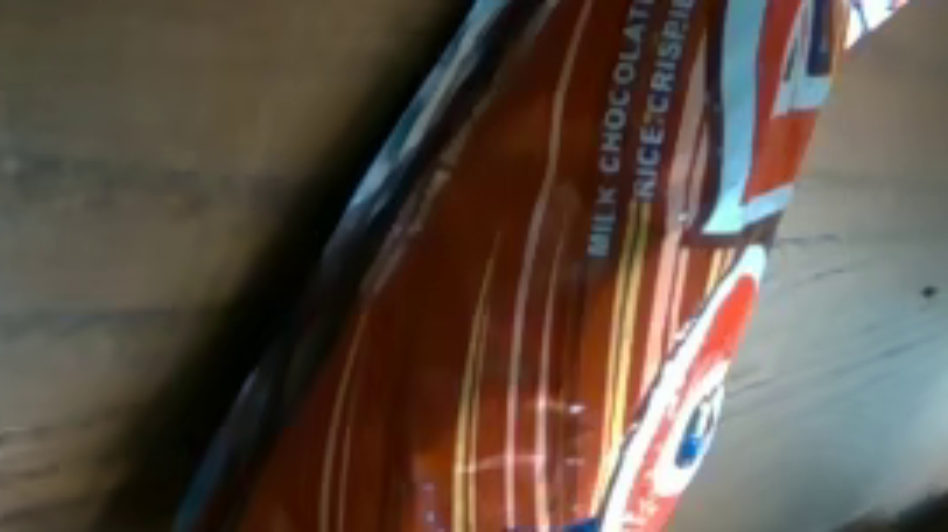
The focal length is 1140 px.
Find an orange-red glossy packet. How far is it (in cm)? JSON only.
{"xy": [463, 442], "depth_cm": 8.5}
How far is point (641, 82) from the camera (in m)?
0.084
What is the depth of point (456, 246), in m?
0.086
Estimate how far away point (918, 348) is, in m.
0.227
